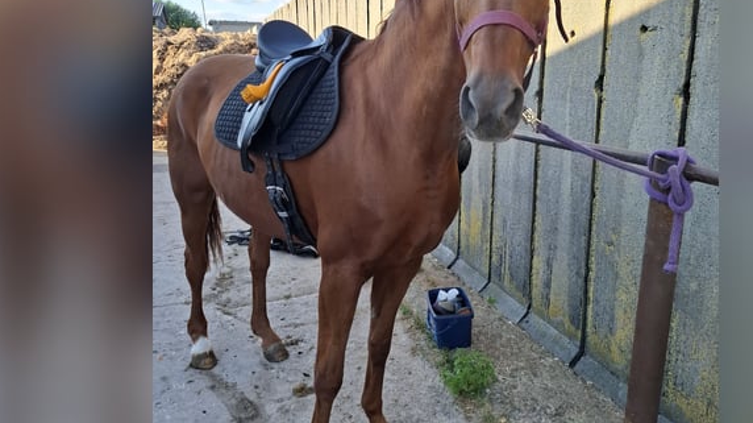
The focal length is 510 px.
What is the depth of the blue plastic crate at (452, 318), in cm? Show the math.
Edge pixels: (449, 287), (449, 350)
Real size ≈ 36.9 cm
Size in pixels = 350 − 287 = 63 px
Depth = focal length × real size / size in pixels = 510 × 36.9 / 63 = 298.7 cm
